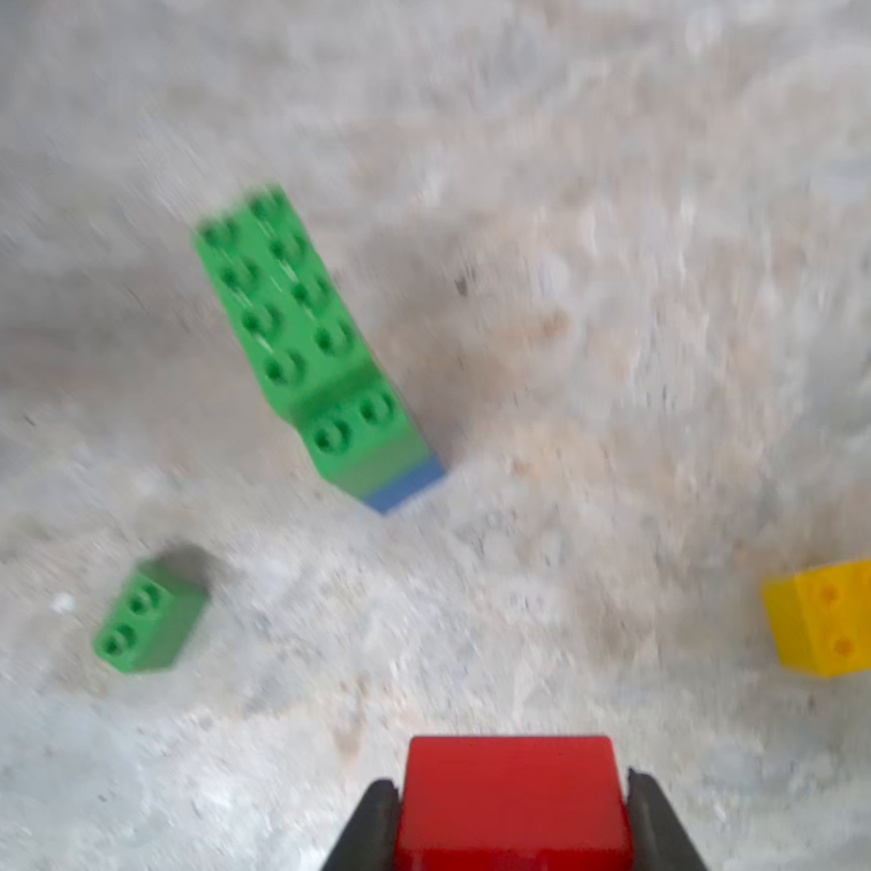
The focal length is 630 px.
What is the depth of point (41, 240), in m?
0.32
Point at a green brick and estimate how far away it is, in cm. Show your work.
Pixel: (148, 624)
Opposite edges: (115, 604), (183, 643)
Apparent span = sqrt((183 - 115)**2 + (643 - 604)**2) = 78 px
Physical span ~ 3.0 cm
Depth = focal length * physical span / apparent span = 630 * 3.0 / 78 = 24.2 cm
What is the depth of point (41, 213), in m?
0.33
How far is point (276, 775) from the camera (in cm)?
25.3
